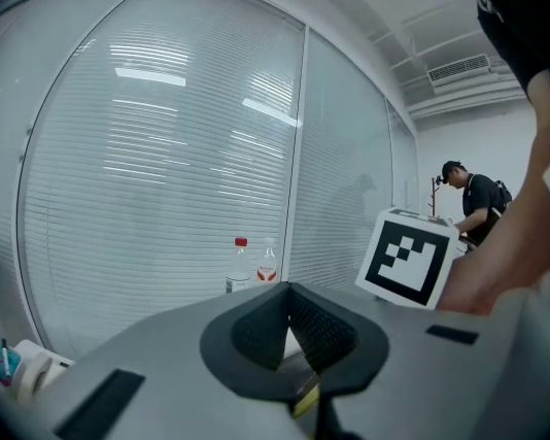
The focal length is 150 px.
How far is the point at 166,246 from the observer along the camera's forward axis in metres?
0.48

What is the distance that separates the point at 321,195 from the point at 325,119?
459 millimetres

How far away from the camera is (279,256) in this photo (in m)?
0.68

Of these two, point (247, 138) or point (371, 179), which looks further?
point (371, 179)

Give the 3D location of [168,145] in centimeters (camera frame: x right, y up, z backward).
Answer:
(-37.4, 24.8, -45.1)

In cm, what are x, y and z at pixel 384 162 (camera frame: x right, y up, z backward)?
(94.7, 49.1, -109.9)

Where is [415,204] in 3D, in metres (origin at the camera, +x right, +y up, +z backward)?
(1.858, 0.174, -1.592)

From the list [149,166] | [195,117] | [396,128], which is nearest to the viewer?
[149,166]

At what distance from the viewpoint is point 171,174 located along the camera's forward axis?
1.543 feet

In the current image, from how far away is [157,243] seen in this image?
46.9 cm

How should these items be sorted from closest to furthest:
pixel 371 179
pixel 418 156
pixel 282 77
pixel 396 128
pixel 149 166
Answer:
pixel 149 166 → pixel 282 77 → pixel 371 179 → pixel 396 128 → pixel 418 156

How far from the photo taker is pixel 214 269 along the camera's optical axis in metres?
0.57

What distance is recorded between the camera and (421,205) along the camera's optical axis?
169.5 centimetres

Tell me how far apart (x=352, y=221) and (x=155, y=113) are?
1.12 metres

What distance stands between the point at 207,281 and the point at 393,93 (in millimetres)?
2711

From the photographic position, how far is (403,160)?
4.372 ft

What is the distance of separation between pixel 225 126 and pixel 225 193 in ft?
0.87

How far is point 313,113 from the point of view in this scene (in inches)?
28.15

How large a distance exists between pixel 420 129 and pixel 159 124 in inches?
132.22

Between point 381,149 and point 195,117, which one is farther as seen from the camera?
point 381,149

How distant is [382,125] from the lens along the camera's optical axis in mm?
1092

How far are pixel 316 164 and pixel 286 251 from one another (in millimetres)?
460

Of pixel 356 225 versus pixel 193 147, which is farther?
pixel 356 225
